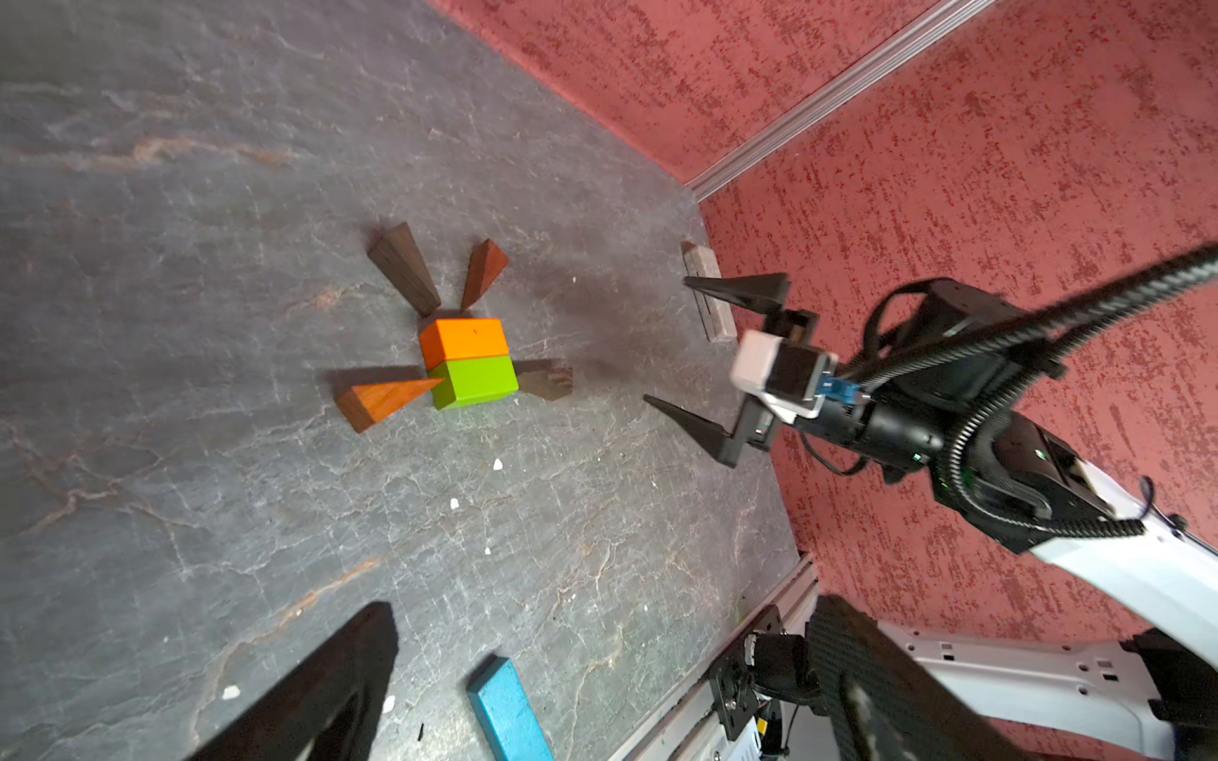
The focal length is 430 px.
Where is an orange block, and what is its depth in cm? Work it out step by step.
Position in the image: (454, 339)
Endpoints: (421, 347), (503, 331)
Span in the image = sqrt((503 - 421)**2 + (347 - 331)**2) = 84 px
Actual span ~ 6.5 cm
Distance from the camera = focal length * actual span / span in the image = 430 * 6.5 / 84 = 33.3 cm
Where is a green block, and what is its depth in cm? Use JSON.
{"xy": [479, 382], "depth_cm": 33.4}
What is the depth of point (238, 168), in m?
0.278
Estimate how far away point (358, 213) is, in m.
0.332
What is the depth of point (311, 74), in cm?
33.6
